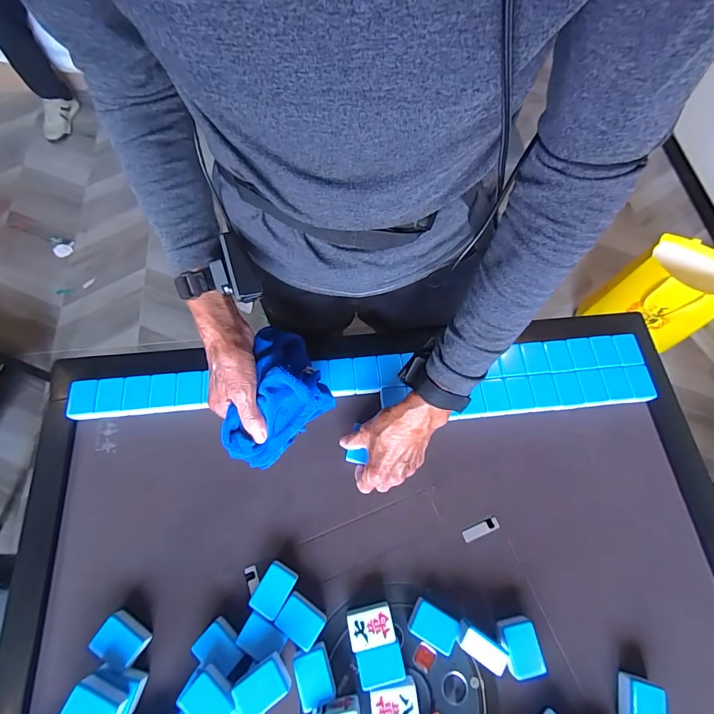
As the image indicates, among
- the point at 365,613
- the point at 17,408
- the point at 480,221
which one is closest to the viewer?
the point at 480,221

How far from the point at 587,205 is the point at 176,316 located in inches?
61.79

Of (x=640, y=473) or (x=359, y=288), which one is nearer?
(x=359, y=288)

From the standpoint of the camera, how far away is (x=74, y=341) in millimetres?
1505

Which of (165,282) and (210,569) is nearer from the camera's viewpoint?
(210,569)

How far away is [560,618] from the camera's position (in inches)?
18.89

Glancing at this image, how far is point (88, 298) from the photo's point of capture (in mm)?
1593

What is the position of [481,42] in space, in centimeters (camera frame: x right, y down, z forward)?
(6.0, -15.1, 17.9)

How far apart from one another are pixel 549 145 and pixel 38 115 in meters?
2.700

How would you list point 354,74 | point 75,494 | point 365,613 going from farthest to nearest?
point 75,494 → point 365,613 → point 354,74

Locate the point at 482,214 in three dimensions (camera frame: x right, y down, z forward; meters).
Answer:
(0.133, -0.151, 0.395)

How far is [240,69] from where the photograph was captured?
19.1 cm

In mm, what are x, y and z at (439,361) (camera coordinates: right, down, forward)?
(85, 5, 383)

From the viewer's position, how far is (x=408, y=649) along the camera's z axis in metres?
0.459

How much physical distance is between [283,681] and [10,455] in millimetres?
1546

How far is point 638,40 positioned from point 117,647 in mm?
695

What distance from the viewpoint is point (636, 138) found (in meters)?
0.224

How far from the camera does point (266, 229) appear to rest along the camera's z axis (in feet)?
1.230

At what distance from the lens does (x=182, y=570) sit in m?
0.488

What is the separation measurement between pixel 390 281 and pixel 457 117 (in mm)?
225

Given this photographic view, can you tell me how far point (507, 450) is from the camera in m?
0.562

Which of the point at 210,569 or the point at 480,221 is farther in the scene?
the point at 210,569

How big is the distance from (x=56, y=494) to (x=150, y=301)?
3.984ft
